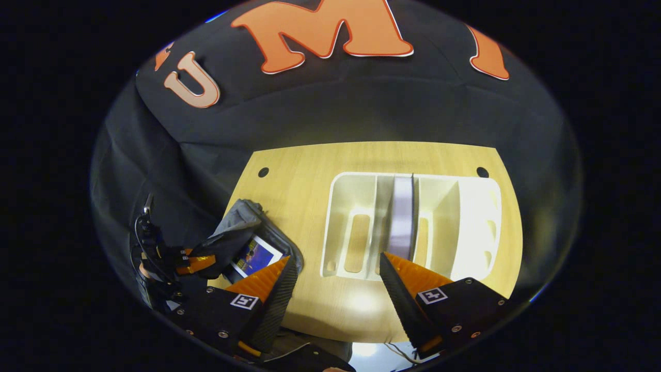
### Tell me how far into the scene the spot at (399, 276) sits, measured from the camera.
It's about 96 mm away.

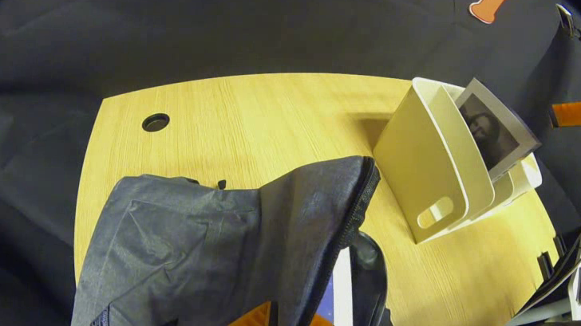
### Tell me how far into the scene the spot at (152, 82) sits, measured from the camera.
It's about 509 mm away.

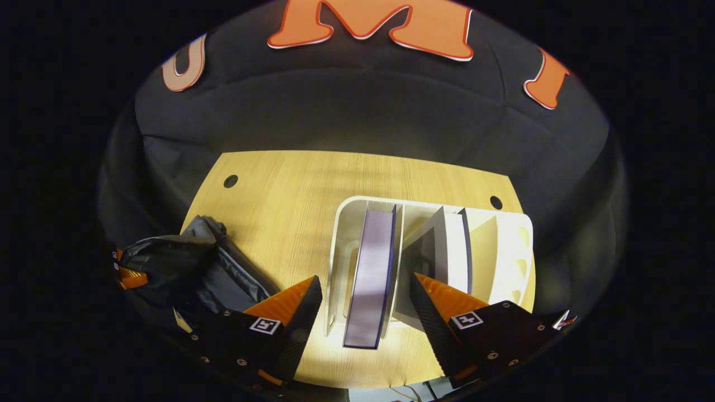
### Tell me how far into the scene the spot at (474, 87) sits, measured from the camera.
It's about 230 mm away.

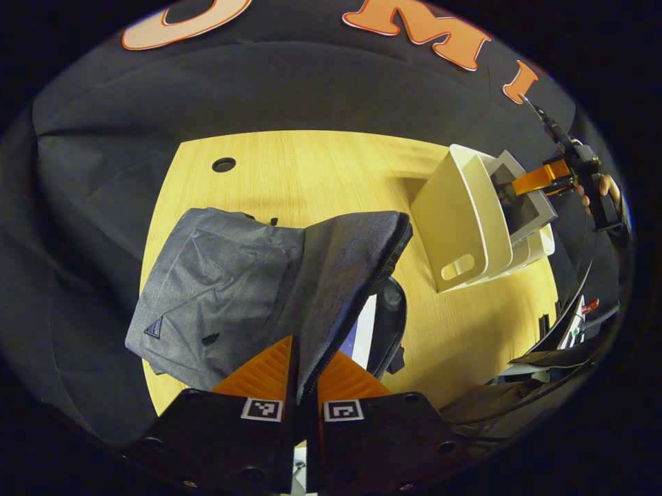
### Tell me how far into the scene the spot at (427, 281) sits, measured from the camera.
It's about 403 mm away.

